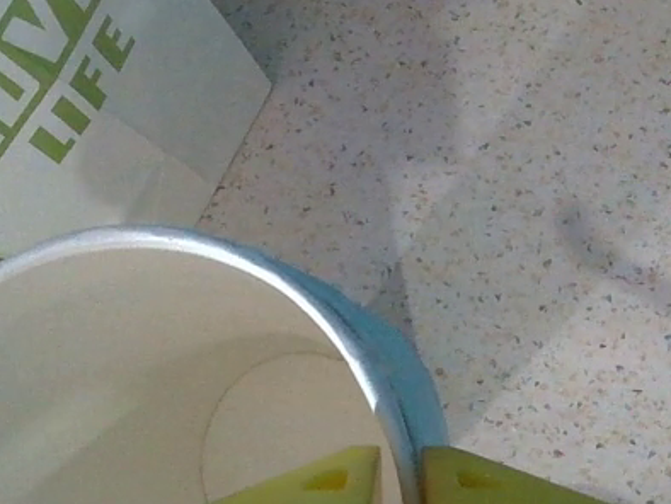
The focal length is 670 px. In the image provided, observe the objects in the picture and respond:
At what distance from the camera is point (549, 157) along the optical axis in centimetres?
27.3

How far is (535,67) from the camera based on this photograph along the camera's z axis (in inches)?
11.13

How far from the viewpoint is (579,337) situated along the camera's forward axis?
25.4cm

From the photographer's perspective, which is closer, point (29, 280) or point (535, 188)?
point (29, 280)

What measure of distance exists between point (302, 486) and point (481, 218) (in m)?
0.209

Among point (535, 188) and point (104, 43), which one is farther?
point (535, 188)

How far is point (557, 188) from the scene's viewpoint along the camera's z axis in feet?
0.883

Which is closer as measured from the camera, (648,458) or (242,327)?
(242,327)

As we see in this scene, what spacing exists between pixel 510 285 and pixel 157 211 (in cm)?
14.3

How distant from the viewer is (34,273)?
0.351 ft

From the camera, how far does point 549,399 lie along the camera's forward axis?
25.2 centimetres

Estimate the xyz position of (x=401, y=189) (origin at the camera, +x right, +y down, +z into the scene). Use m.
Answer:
(0.028, -0.027, 0.284)

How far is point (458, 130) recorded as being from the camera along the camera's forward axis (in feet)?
0.932

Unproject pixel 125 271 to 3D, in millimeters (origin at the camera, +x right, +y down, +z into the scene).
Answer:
(-35, 3, 114)

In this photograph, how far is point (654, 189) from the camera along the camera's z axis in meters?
0.260

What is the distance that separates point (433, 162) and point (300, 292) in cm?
20.1

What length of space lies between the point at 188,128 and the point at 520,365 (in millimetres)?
158

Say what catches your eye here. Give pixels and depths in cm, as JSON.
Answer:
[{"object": "top paper cup", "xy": [101, 397], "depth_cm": 14.4}]
